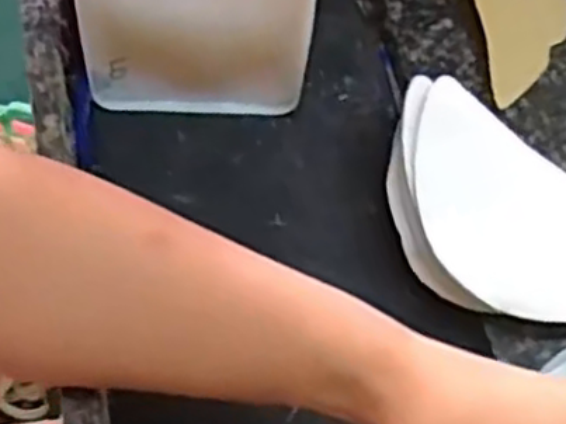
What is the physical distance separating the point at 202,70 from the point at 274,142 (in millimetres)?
55

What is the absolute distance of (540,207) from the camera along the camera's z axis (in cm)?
45.5

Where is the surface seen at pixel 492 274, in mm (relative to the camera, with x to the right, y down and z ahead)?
(96, 29, 435)

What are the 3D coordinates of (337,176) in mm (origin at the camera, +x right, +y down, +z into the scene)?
(29, -19, 496)

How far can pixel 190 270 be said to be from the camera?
320mm

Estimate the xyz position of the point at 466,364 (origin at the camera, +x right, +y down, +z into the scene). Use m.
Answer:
(0.059, 0.049, 0.303)

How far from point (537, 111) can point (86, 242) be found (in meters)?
0.284

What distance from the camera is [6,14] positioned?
1519mm

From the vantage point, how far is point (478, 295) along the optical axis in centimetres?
43.1

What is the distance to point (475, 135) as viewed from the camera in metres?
0.471

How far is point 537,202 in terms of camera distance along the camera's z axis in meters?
0.456

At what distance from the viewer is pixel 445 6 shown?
0.532 meters

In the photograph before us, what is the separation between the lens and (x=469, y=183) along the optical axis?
18.02 inches

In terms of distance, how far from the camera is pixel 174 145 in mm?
505
